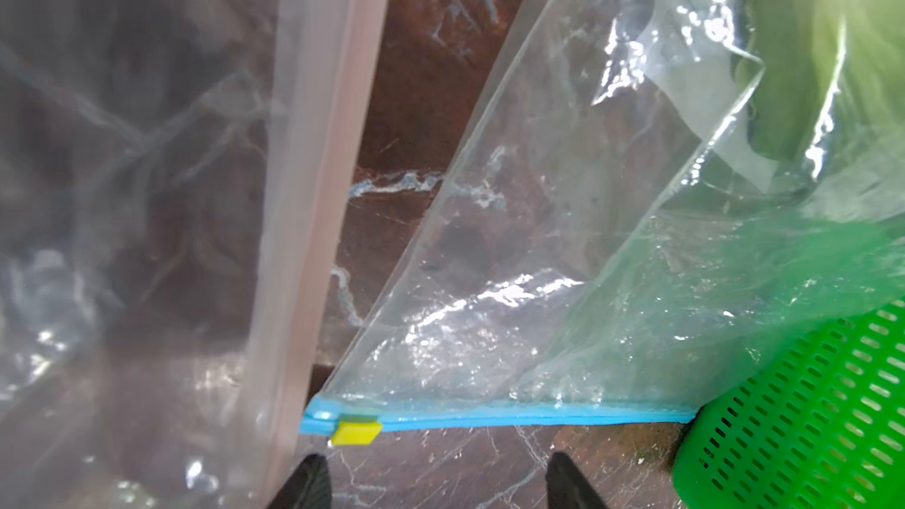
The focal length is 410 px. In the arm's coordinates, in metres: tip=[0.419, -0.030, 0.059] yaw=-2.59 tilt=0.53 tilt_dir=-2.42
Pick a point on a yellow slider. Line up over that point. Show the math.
Yellow slider: at (355, 432)
Spot straight below the gripper: (375, 369)
Error right in the picture ≈ -0.009 m
Error up in the picture ≈ -0.017 m
Picture right, in the arm's axes = (cos(yaw), sin(yaw)) = (cos(-2.59), sin(-2.59)) = (-0.852, -0.524)
Picture up, in the arm's axes = (-sin(yaw), cos(yaw)) = (0.524, -0.852)
Move = error right × picture right + error up × picture up = -0.009 × (-0.852, -0.524) + (-0.017) × (0.524, -0.852) = (-0.001, 0.019) m
Target = tip + move = (0.419, -0.030) + (-0.001, 0.019) = (0.418, -0.011) m
Length of the move = √((-0.001)² + 0.019²) = 0.019 m
Lined up already (within 0.02 m)? 0.019 < 0.02, so yes
